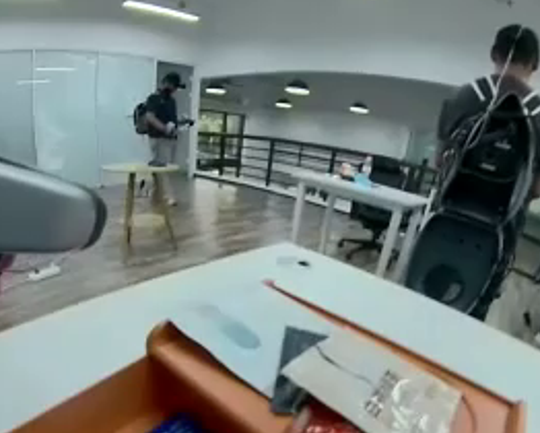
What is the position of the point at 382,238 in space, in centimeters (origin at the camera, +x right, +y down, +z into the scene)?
(115.0, 18.0, 316.2)

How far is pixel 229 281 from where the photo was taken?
1.536 ft

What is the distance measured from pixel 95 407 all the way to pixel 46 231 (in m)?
0.139

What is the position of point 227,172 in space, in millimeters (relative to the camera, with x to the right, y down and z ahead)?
(-768, -826, 5993)

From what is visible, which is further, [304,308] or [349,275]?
[349,275]

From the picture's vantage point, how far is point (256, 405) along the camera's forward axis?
0.151 meters

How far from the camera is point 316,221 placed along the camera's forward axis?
13.406 ft

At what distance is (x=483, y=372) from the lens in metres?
0.301

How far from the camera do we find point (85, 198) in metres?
0.107

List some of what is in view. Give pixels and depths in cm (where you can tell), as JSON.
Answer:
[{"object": "orange rectangular tray", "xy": [60, 423], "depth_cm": 14.2}, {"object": "clear silvery printed packet", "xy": [398, 403]}]

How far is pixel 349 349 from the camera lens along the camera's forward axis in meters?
0.186

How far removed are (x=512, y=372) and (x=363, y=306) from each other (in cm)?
22.8

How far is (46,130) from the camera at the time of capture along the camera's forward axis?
4381 millimetres

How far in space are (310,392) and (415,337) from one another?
0.274 meters

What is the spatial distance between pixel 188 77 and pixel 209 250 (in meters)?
4.418

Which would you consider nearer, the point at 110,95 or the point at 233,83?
the point at 110,95

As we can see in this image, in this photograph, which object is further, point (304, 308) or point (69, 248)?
point (304, 308)

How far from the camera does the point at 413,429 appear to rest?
128 mm
